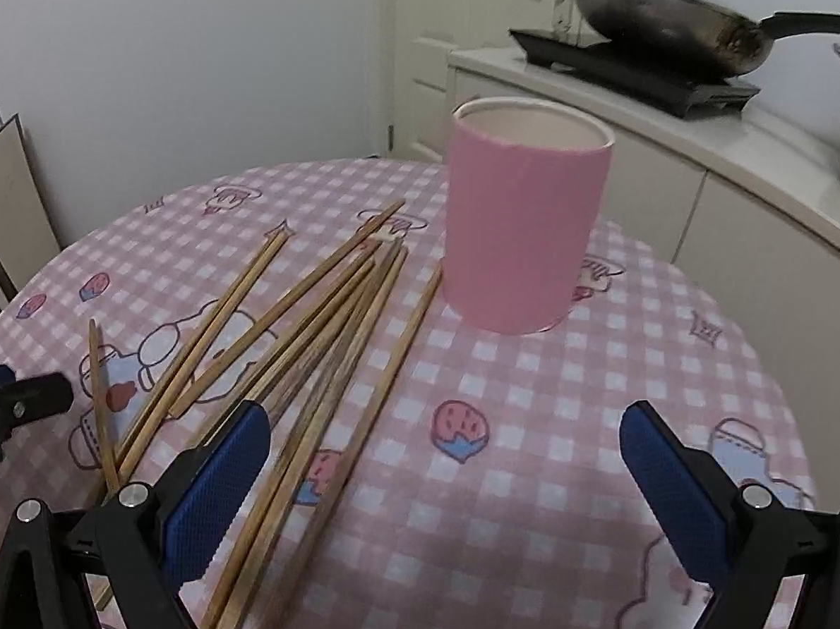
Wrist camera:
Query: Should someone behind the camera, looking the same way, grab the wok with their left or right hand to avoid reaching across their body?
Result: right
Query: Scanning sideways across the image, starting from which edge, left or right, would the wok turn up sooner?
Result: right
Query: If a loop walks image rows from top to bottom, which of the pink cup or the wok does it hit last?
Result: the pink cup
